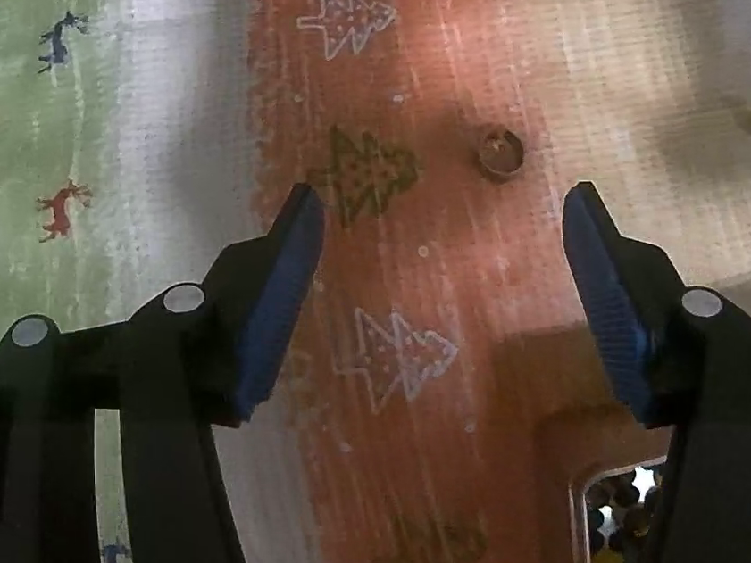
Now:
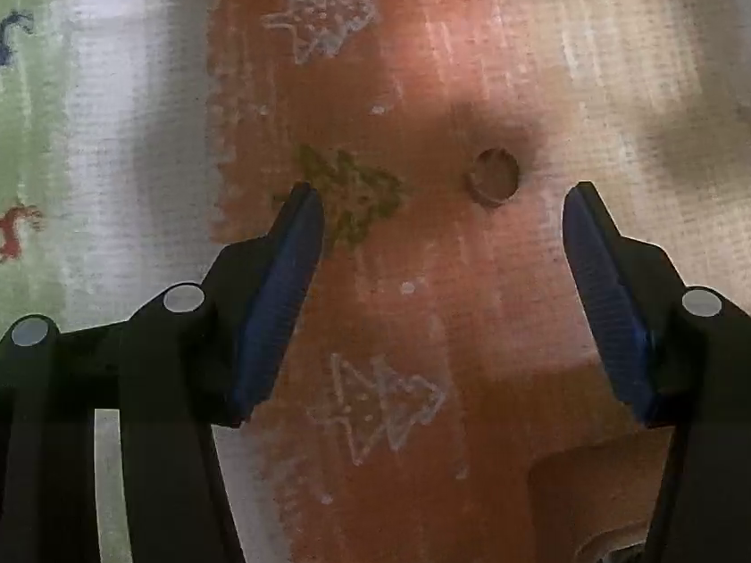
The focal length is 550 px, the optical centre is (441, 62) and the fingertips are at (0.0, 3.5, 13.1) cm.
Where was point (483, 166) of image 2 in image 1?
[490, 145]
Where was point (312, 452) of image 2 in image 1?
[334, 402]
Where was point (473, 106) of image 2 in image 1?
[482, 95]
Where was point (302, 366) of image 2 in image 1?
[329, 317]
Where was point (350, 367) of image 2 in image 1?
[371, 320]
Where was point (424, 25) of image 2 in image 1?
[438, 25]
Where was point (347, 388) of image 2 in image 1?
[368, 340]
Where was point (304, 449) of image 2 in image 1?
[327, 398]
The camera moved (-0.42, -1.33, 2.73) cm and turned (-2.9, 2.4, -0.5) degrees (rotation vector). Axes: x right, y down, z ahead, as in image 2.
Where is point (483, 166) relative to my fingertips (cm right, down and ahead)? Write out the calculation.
In image 1: (490, 145)
Lens distortion: small
Without the rotation = (490, 145) rotated by (2.9, -2.4, 0.5) degrees = (466, 117)
Disparity in y = 117 - 166 = -49 px
Pixels from centre = 117 - 62 = 55 px
Depth = (focal length * move down - pixels from centre * move ahead) / disparity = (550 * (-1.33) - 55 * 2.73) / (-49) = (-731.5 - 150.15) / (-49) = -881.65 / (-49) = 18.0 cm
Right of the camera = (x - centre x) * depth / focal length = (483 - 441) * 18.0 / 550 = 1.4 cm
Down from the camera = (y - centre y) * depth / focal length = (166 - 62) * 18.0 / 550 = 3.4 cm
From the fingertips = (right, down, depth) - fingertips = (1.4, 3.4, 18.0) - (0.0, 3.5, 13.1) = (1.4, -0.1, 4.9) cm
Would the fingertips close on that exact spot? no
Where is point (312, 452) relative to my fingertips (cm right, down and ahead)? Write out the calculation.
In image 1: (334, 402)
Lens distortion: too large to triangulate
Depth by eye ~ 13.5 cm
Right of the camera ~ -4.0 cm
Down from the camera ~ 12.1 cm
From the fingertips = (right, down, depth) - fingertips = (-4.0, 12.1, 13.5) - (0.0, 3.5, 13.1) = (-4.0, 8.6, 0.4) cm
Would the fingertips close on that exact spot? no
